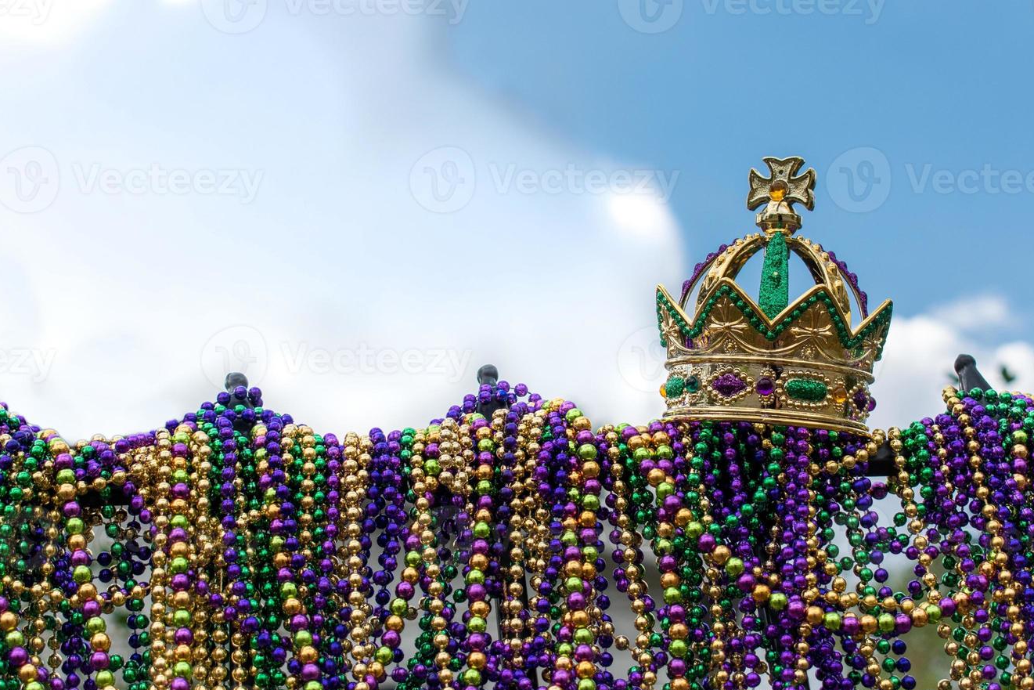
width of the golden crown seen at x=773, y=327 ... 0.165 m
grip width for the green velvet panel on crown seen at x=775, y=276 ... 0.019 m
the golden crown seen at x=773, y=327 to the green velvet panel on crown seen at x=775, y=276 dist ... 0.044 m
